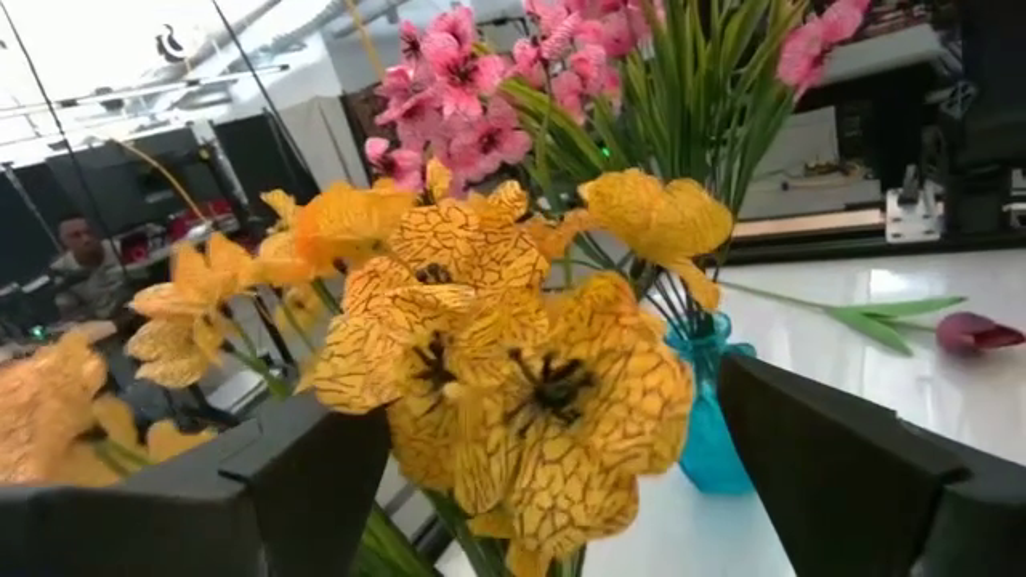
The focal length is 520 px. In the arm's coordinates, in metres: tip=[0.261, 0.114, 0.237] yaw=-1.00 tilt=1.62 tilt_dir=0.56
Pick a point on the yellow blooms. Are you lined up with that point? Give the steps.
Yellow blooms: at (480, 369)
Going straight down, the gripper lands at: (565, 384)
Offset right in the image ≈ -0.012 m
Offset up in the image ≈ -0.019 m (measured in the arm's xy plane; from this camera angle, the point appears above the landing spot)
Image right, in the arm's axes = (cos(yaw), sin(yaw)) = (cos(-1.00), sin(-1.00)) = (0.540, -0.841)
Image up, in the arm's axes = (-sin(yaw), cos(yaw)) = (0.841, 0.540)
Move = offset right · image right + offset up · image up = -0.012 · (0.540, -0.841) + (-0.019) · (0.841, 0.540) = (-0.022, 0.000) m
Target = tip + move = (0.261, 0.114) + (-0.022, 0.000) = (0.239, 0.114) m
Distance to move = √((-0.022)² + 0.000²) = 0.022 m
Lined up (within 0.02 m)? 0.022 ≥ 0.02, so no
